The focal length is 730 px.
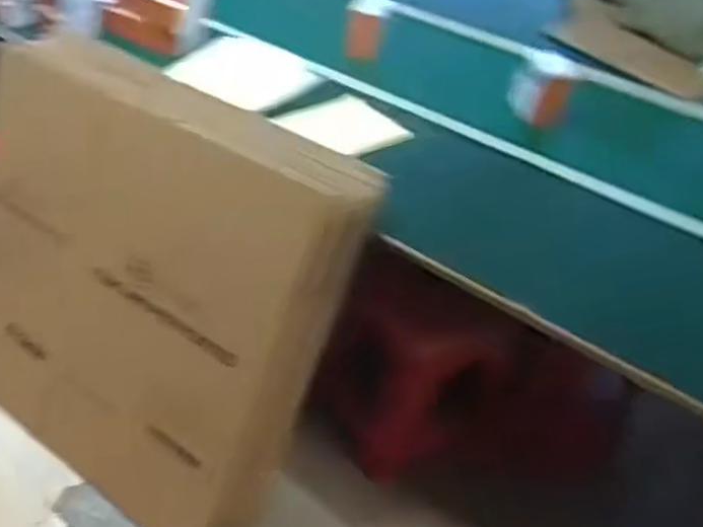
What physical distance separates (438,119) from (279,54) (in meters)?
0.385

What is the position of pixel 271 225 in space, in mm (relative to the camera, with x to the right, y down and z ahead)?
(-138, -63, 1204)

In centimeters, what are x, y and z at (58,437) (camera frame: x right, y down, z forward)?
(-65.1, 39.0, 152.3)

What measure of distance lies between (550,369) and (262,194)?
2.960ft

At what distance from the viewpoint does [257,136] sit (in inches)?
49.40

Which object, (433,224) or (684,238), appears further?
(433,224)

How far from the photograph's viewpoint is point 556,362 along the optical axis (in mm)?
1781

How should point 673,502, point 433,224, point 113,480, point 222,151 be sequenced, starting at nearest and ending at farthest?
point 222,151 < point 113,480 < point 673,502 < point 433,224

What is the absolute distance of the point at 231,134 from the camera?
4.093ft

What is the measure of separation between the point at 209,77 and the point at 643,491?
1.255m

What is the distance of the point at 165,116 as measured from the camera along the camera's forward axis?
125.5 cm

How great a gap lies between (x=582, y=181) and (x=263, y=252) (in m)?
0.631

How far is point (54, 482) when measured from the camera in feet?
4.866

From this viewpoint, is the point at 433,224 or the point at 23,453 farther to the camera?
the point at 433,224

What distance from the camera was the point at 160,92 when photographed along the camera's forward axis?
1.287 metres

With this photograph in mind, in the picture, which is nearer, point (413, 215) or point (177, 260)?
point (177, 260)

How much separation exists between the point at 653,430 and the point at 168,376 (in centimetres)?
94.6

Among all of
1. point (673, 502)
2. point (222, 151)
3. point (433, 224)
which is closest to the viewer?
point (222, 151)

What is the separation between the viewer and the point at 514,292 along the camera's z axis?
1.794 meters

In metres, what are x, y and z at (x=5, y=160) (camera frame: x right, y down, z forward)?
(-0.722, -0.220, 1.414)

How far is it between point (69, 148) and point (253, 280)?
46.7 centimetres

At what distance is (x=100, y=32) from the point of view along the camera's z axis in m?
1.608

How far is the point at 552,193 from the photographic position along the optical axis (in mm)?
1549
